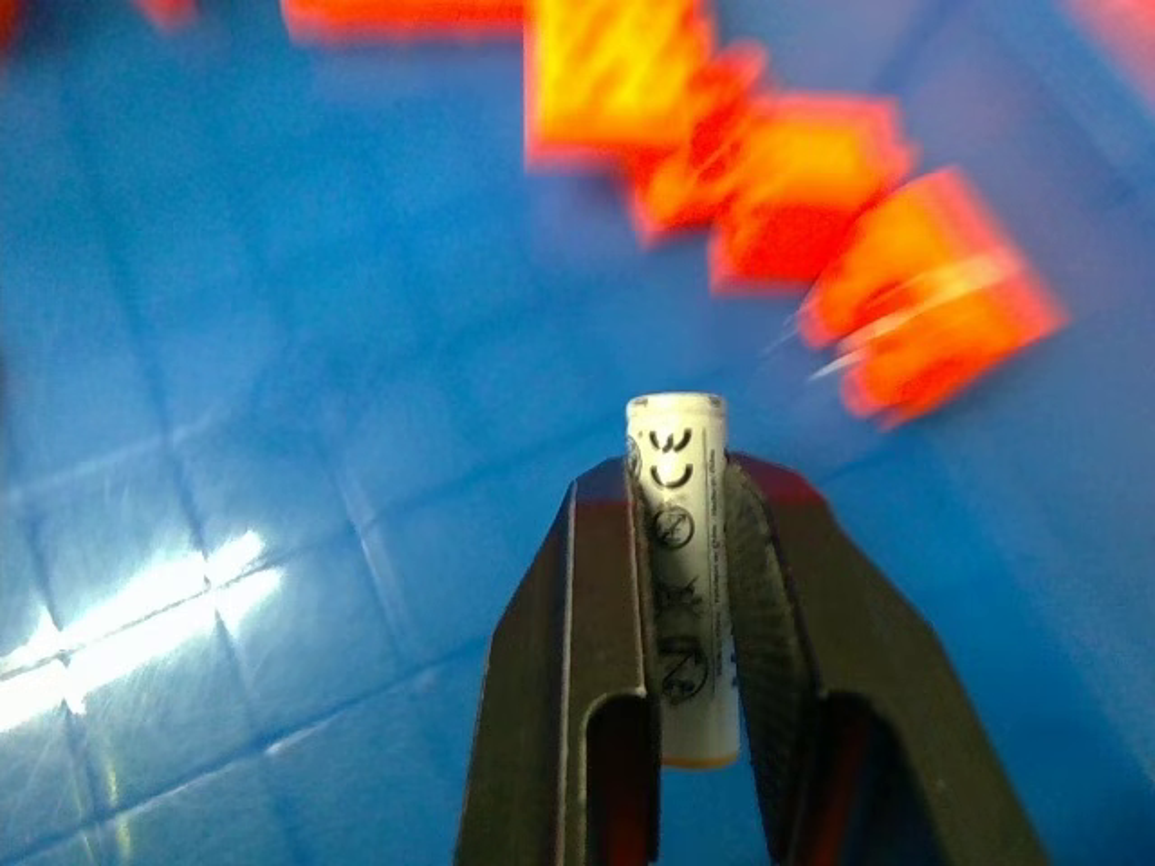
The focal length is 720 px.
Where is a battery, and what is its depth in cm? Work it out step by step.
Pixel: (681, 561)
Edges: (674, 394), (691, 768)
Size in the image = √((691 − 674)² + (768 − 394)²) = 374 px
Real size ≈ 4.8 cm
Depth = focal length × real size / size in the image = 720 × 4.8 / 374 = 9.2 cm
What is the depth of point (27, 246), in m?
0.144
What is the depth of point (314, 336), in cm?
14.2
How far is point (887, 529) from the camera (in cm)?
13.6
